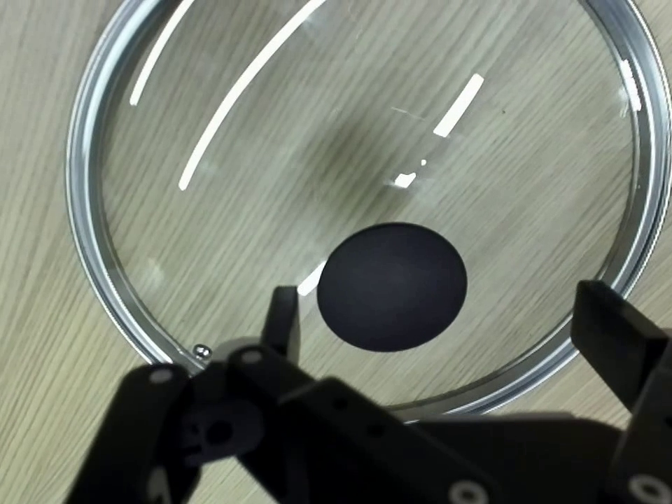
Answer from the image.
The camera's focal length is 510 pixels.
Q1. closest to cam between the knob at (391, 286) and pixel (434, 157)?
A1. The knob at (391, 286)

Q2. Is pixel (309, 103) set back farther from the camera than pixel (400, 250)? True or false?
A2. True

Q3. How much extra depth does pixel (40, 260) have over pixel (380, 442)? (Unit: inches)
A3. 7.0in

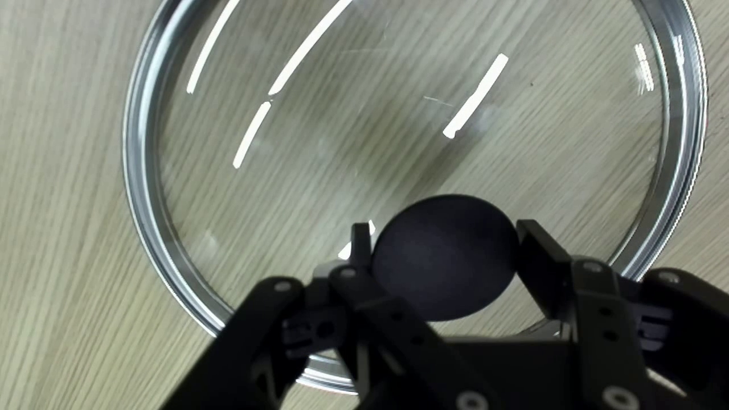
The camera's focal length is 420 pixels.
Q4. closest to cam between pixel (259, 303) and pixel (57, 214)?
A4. Pixel (259, 303)

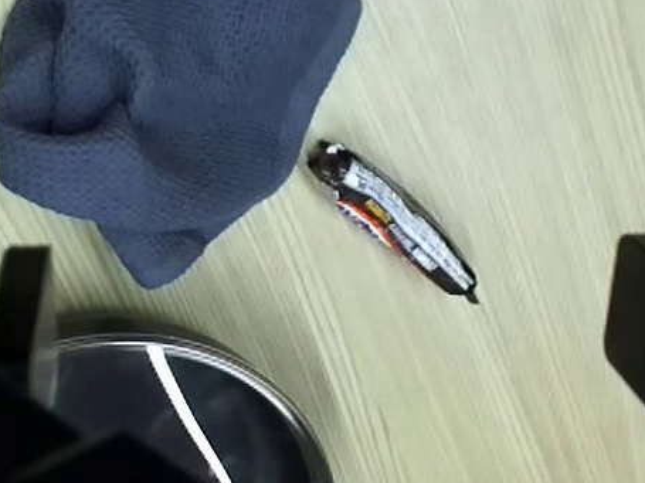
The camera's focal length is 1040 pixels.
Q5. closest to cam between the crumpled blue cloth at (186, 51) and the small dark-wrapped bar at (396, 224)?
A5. The crumpled blue cloth

